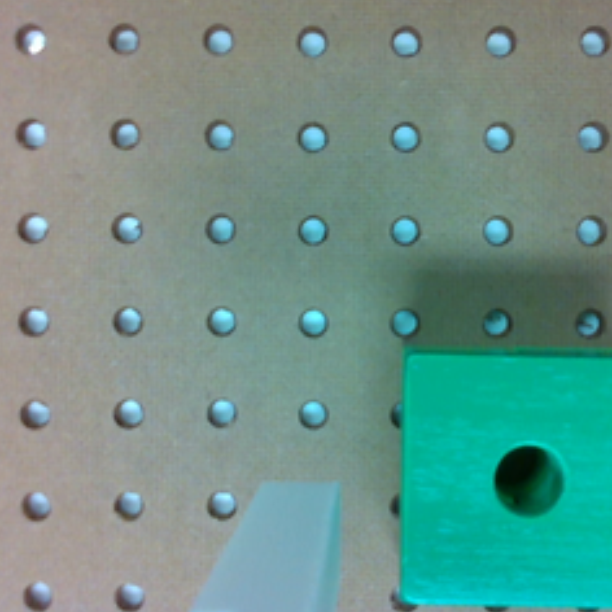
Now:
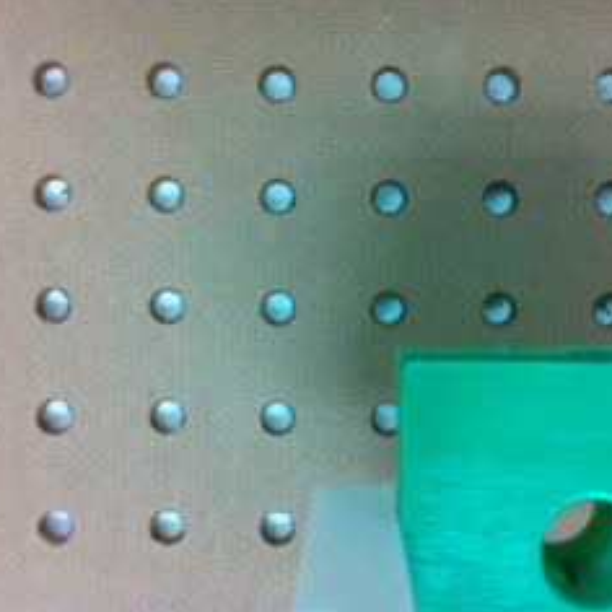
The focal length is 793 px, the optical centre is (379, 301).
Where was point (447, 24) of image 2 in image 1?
[453, 87]
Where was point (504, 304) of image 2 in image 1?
[502, 319]
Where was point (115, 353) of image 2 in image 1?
[178, 361]
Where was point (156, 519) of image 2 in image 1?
[213, 499]
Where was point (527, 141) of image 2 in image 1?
[520, 183]
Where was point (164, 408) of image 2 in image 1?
[219, 406]
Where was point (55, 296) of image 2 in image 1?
[129, 314]
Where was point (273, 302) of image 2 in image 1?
[309, 317]
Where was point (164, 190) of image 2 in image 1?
[219, 226]
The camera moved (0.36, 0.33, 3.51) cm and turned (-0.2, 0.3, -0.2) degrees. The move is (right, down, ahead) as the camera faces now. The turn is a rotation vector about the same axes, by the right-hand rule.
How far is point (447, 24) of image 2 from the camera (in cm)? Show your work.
Same point in image 1: (453, 87)
Lens distortion: small
With the camera's turn undone = (453, 87) rotated by (0.2, -0.3, 0.2) degrees = (450, 84)
Disparity in y = 84 - 24 = 60 px
Pixels from centre = 84 - 301 = -217 px
Depth = (focal length * move down - pixels from centre * move ahead) / disparity = (793 * 0.33 - (-217) * 3.51) / 60 = (261.69 - (-761.67)) / 60 = 1023.36 / 60 = 17.1 cm
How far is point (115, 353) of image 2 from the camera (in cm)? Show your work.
Same point in image 1: (178, 361)
Lens distortion: small
With the camera's turn undone = (178, 361) rotated by (0.2, -0.3, 0.2) degrees = (173, 358)
Disparity in x = 173 - 115 = 58 px
Pixels from centre = 173 - 379 = -206 px
Depth = (focal length * move right - pixels from centre * move ahead) / disparity = (793 * 0.36 - (-206) * 3.51) / 58 = (285.48 - (-723.06)) / 58 = 1008.54 / 58 = 17.4 cm
